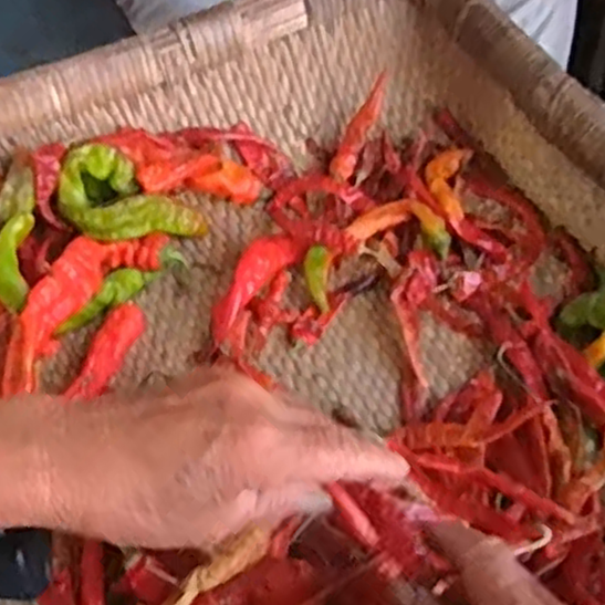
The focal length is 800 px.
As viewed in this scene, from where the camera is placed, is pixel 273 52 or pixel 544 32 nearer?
pixel 273 52

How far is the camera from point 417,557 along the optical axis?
33.3cm

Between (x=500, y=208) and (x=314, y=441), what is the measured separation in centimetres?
43.6

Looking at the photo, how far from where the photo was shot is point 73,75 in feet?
1.994

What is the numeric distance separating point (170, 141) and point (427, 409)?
29.5 centimetres

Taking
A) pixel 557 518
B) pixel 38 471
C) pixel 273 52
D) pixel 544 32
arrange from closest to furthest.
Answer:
pixel 38 471 < pixel 557 518 < pixel 273 52 < pixel 544 32

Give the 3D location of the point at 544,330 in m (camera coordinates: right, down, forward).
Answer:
(0.165, 0.019, 0.570)

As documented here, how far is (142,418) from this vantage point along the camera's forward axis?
0.297 m

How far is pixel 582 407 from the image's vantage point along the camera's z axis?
53.3cm

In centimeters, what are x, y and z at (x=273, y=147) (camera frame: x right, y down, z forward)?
(-2.6, -13.1, 67.6)

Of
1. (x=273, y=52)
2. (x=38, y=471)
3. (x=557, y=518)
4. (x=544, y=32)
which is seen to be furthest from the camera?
(x=544, y=32)

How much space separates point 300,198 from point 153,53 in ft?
0.548

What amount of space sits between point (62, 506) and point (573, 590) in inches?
12.24

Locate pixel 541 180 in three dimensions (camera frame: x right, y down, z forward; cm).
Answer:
(19.1, -9.9, 66.7)

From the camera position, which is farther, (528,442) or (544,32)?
(544,32)

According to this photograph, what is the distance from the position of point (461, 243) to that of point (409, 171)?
75mm

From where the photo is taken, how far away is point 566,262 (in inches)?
26.25

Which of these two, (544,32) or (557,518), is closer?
(557,518)

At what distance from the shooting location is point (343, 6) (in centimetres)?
69.1

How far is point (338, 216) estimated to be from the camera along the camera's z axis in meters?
0.644

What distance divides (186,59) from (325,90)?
5.17 inches

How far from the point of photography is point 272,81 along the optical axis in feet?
2.246

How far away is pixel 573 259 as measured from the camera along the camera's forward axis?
0.668 metres
